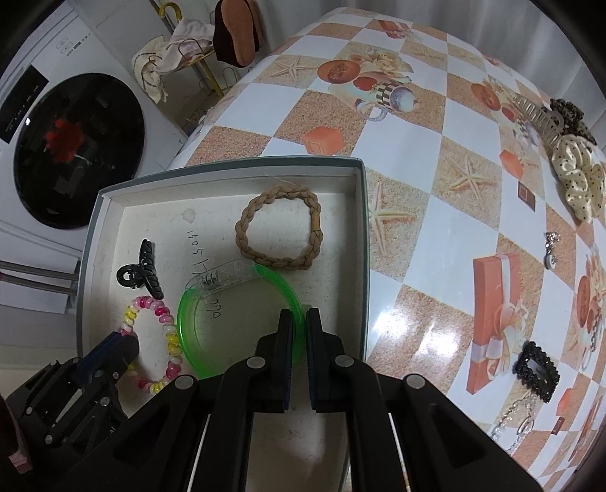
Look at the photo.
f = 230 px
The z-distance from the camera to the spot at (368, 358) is 4.9 inches.
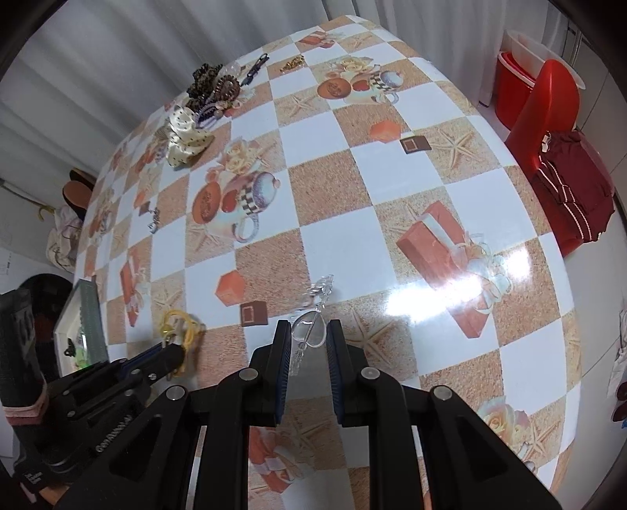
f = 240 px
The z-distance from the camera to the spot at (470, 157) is 6.3 inches.
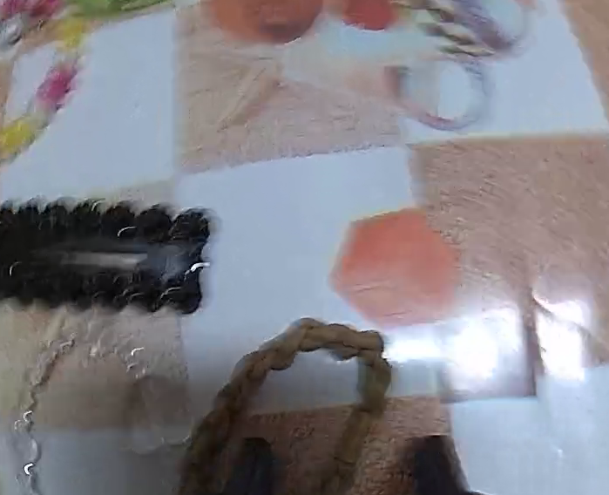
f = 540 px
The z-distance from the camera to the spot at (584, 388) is 4.8 inches.
